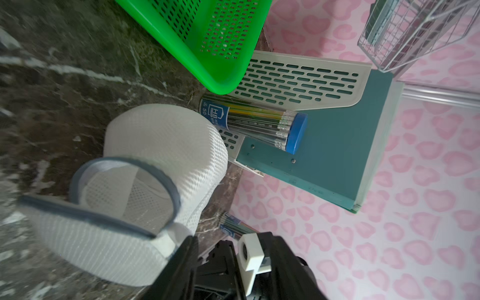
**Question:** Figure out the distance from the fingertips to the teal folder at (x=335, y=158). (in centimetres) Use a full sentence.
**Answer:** The teal folder at (x=335, y=158) lies roughly 27cm from the fingertips.

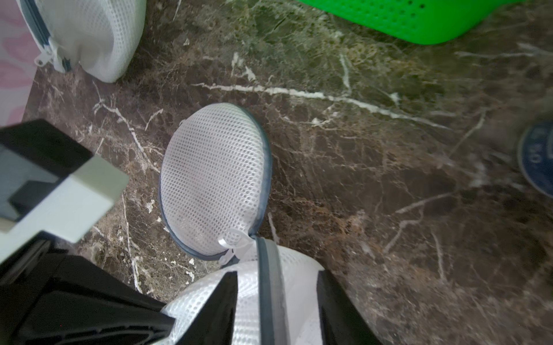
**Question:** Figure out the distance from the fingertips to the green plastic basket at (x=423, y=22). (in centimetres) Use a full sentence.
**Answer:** The green plastic basket at (x=423, y=22) lies roughly 19cm from the fingertips.

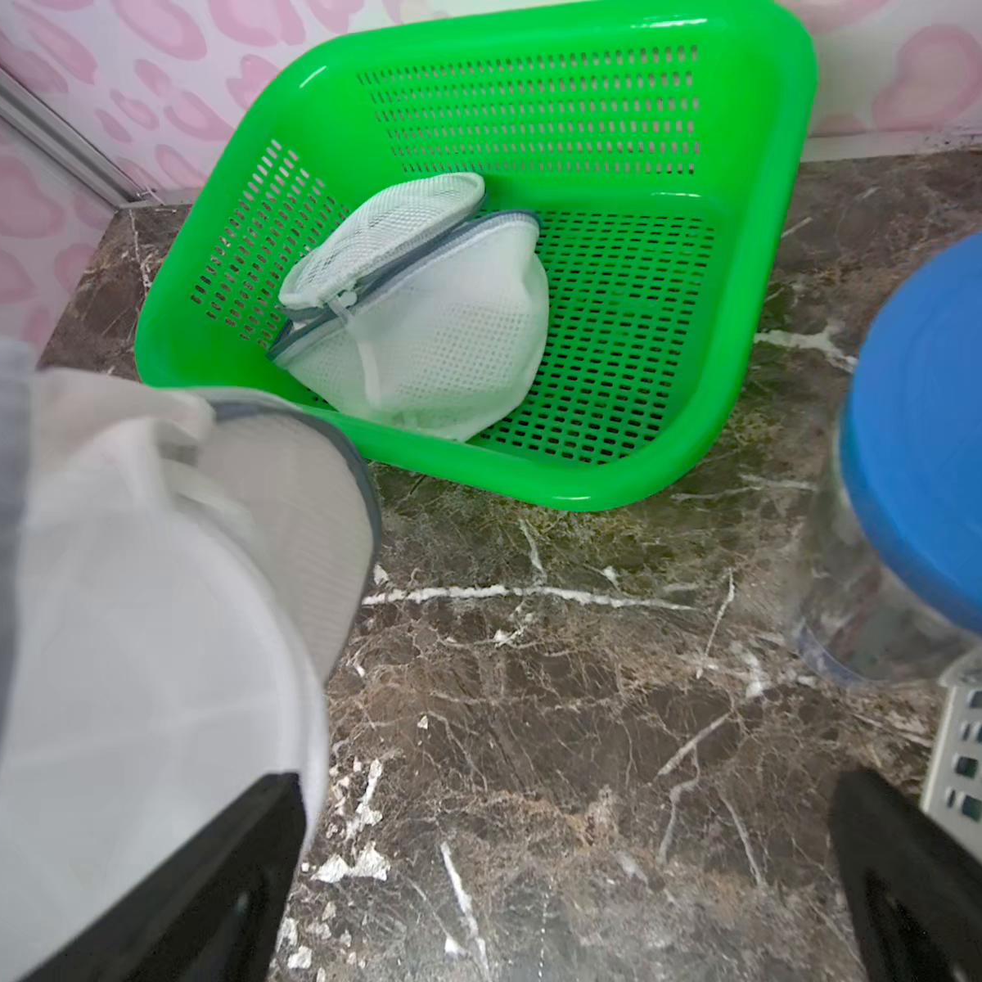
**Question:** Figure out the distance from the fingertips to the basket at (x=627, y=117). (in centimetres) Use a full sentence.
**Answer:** The basket at (x=627, y=117) lies roughly 37cm from the fingertips.

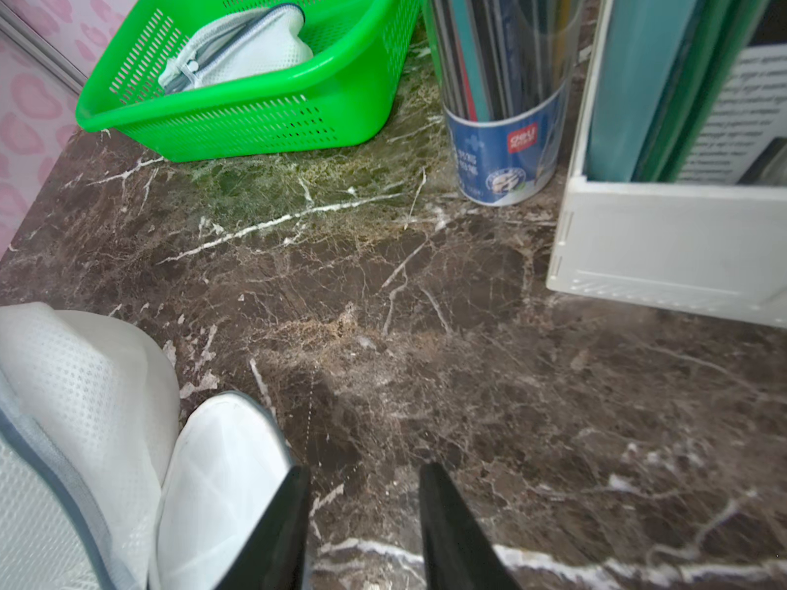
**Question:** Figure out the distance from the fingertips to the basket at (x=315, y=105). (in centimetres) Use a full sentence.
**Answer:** The basket at (x=315, y=105) lies roughly 25cm from the fingertips.

